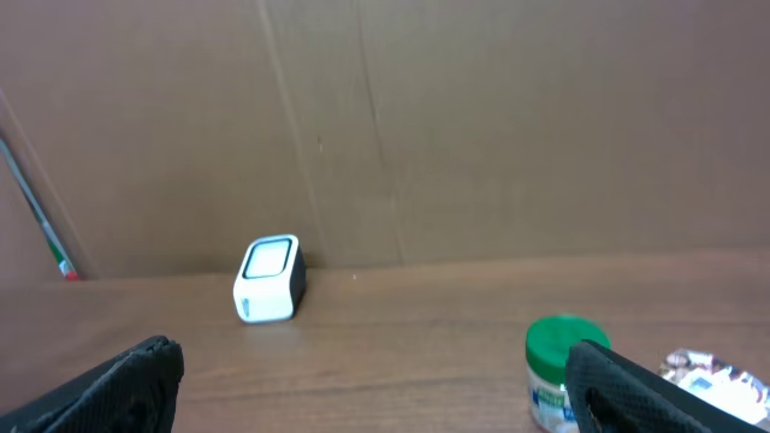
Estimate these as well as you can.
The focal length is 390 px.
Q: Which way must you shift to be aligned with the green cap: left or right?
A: right
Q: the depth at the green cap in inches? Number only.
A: 13.1
